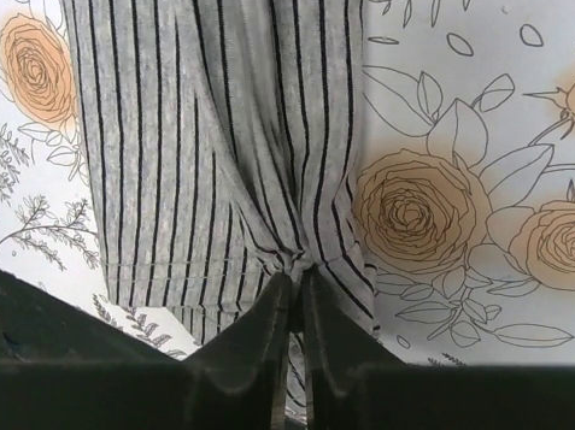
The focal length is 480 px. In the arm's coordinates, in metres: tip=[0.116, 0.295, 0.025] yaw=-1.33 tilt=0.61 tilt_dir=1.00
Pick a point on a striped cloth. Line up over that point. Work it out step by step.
Striped cloth: at (217, 48)
Where the gripper would land: (314, 265)
Offset right in the picture ~ -0.022 m
Offset up in the picture ~ 0.069 m
Picture right, in the arm's axes = (cos(yaw), sin(yaw)) = (cos(-1.33), sin(-1.33)) = (0.238, -0.971)
Picture up, in the arm's axes = (-sin(yaw), cos(yaw)) = (0.971, 0.238)
Move = offset right * picture right + offset up * picture up = -0.022 * (0.238, -0.971) + 0.069 * (0.971, 0.238) = (0.062, 0.038) m
Goal = tip + move = (0.116, 0.295) + (0.062, 0.038) = (0.178, 0.333) m
Length of the move = sqrt(0.062**2 + 0.038**2) = 0.073 m
Lined up already (within 0.02 m)? 0.073 >= 0.02, so no
